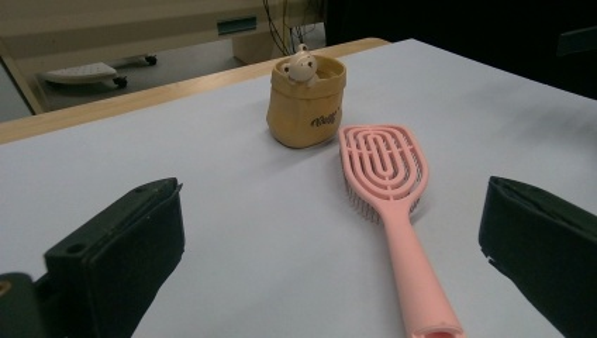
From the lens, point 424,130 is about 14.9in away.
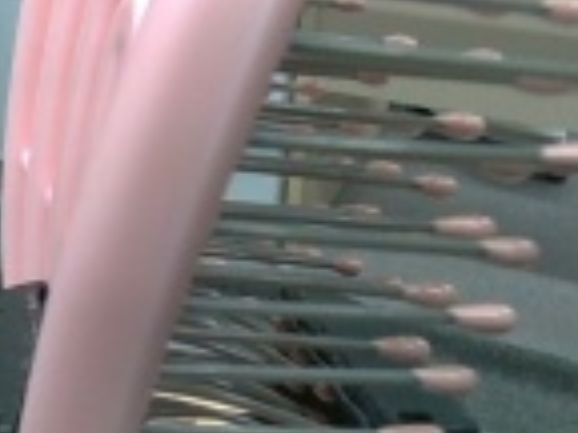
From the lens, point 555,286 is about 63.8in away.
